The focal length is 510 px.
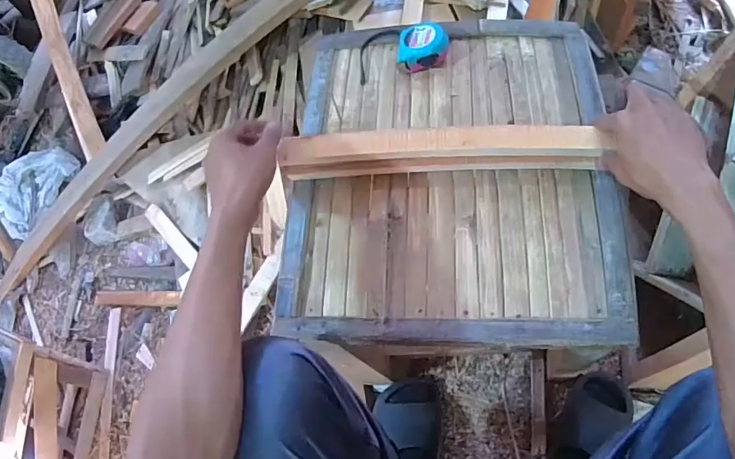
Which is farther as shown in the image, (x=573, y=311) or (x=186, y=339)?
(x=573, y=311)

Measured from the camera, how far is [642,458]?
34.7 cm

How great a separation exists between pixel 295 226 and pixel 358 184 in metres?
0.078

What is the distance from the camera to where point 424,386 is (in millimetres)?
746

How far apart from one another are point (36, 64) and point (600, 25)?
1.334 metres

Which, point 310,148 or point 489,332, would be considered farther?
point 310,148

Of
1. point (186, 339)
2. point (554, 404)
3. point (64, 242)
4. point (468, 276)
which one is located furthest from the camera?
point (64, 242)

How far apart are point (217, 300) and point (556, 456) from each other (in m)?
0.555

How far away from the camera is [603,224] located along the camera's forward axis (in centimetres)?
44.8

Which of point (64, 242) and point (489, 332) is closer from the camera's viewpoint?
point (489, 332)

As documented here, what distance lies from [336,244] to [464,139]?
16.3 cm

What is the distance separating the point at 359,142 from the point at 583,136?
0.708 feet

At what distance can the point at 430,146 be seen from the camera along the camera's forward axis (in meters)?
0.479

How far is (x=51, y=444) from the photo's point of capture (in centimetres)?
73.7

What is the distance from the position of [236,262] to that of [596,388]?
526 mm

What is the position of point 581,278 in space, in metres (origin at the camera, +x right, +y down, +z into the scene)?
(0.196, 0.042, 0.434)

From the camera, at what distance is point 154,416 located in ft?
0.945

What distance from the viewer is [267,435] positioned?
33.5cm

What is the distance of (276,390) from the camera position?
1.136 feet

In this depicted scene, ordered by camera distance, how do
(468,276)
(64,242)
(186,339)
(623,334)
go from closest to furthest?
(186,339) → (623,334) → (468,276) → (64,242)

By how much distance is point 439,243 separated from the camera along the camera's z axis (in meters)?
0.480

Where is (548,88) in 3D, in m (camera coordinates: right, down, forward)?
(0.202, -0.167, 0.537)

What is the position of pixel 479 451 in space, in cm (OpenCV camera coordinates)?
(17.0, 34.0, 70.8)
